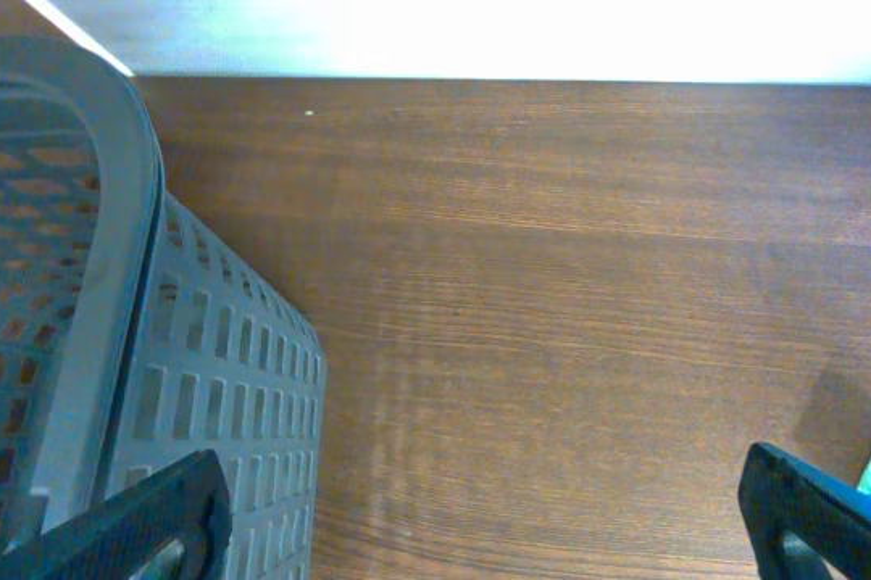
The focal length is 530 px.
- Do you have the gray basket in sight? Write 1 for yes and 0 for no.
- 1
